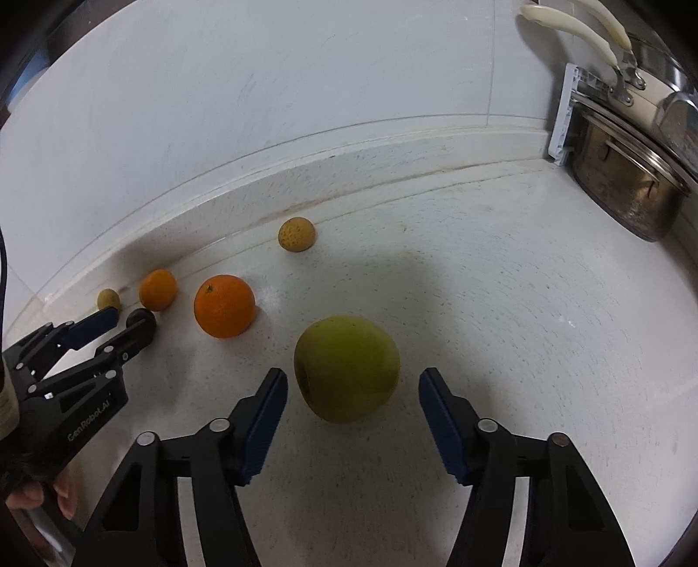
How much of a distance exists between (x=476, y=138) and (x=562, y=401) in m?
0.268

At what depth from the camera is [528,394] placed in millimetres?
123

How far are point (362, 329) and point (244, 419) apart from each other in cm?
5.8

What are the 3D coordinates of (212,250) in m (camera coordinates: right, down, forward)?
(-0.126, -0.044, 0.216)

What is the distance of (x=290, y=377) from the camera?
145 millimetres

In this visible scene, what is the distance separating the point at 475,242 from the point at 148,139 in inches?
10.79

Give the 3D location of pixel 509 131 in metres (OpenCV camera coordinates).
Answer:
(0.193, -0.207, 0.241)

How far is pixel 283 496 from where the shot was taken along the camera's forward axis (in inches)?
4.18

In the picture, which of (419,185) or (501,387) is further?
(419,185)

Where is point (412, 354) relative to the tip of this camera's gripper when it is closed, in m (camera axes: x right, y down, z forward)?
(0.032, -0.005, 0.018)

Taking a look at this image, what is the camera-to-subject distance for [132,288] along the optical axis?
0.666 ft

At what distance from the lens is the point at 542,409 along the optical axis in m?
0.116

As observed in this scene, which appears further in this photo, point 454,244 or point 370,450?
point 454,244

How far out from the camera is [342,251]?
198mm

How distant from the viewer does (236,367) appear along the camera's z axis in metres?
0.151

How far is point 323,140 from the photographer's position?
0.203m

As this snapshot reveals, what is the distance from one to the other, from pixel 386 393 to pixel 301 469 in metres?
0.062

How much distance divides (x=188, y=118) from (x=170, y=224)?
93 mm

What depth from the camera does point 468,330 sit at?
5.96 inches

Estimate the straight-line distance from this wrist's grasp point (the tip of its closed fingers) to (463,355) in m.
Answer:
0.064

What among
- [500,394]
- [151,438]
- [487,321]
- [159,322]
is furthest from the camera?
[159,322]

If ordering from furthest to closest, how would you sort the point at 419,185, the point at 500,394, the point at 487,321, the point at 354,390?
the point at 419,185
the point at 487,321
the point at 500,394
the point at 354,390

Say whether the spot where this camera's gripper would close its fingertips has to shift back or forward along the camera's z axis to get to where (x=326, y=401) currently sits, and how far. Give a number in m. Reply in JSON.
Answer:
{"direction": "back", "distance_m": 0.026}

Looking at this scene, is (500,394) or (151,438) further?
(500,394)

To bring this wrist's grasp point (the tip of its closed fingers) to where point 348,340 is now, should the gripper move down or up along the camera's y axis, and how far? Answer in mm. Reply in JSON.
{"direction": "up", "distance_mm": 20}

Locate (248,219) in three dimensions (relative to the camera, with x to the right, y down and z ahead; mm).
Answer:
(-93, -71, 221)

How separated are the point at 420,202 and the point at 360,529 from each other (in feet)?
0.803
